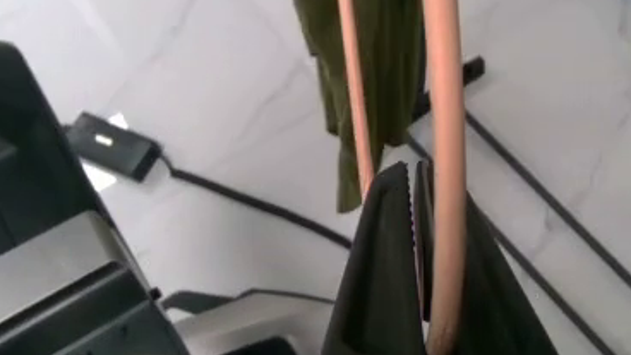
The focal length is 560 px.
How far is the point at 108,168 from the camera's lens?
4.295ft

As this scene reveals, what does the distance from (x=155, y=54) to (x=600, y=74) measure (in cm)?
111.6

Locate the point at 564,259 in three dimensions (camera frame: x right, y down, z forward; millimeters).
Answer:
(525, 173, 1118)

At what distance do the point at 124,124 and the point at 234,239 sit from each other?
1.354 feet

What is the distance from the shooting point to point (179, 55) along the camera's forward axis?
1.457 m

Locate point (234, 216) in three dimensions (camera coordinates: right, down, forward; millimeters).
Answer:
(-179, 88, 1251)

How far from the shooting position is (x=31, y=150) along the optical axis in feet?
1.537

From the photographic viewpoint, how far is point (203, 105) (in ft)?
4.549

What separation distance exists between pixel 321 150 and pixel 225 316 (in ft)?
1.720

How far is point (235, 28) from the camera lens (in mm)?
1481

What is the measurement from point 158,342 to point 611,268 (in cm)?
99.6

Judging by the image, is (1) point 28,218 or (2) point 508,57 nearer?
(1) point 28,218

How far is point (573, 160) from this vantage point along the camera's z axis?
3.980 feet

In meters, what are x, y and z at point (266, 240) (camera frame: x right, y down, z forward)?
(-0.105, 0.139, 1.218)

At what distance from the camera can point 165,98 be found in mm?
1402

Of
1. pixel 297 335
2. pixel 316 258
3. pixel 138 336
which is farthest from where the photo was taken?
pixel 316 258

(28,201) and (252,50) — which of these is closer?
(28,201)

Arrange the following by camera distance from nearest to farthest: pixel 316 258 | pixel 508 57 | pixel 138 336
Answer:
pixel 138 336 < pixel 316 258 < pixel 508 57

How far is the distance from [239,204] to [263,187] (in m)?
0.066

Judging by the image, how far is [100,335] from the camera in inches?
16.74

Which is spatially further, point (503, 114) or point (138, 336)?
point (503, 114)

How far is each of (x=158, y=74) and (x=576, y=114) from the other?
1.027m

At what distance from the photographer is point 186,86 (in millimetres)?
1414
